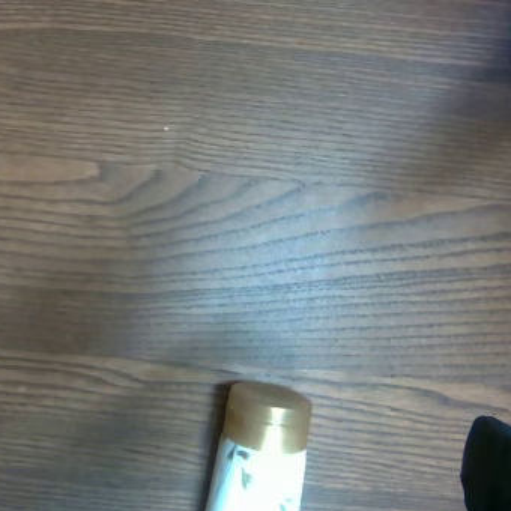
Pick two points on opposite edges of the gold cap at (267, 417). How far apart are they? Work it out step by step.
Real span ≈ 4.5 cm
Edges: (227, 410), (309, 425)
Span in pixels = √((309 − 227)² + (425 − 410)²) = 83 px
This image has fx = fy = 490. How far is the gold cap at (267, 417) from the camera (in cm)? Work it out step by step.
Distance = focal length × real span ÷ span in pixels = 490 × 4.5 ÷ 83 = 26.6 cm
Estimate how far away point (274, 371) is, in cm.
30.7
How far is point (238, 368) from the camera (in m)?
0.31
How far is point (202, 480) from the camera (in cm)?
30.1
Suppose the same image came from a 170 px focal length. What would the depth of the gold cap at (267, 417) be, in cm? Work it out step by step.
Distance = focal length × real span ÷ span in pixels = 170 × 4.5 ÷ 83 = 9.2 cm
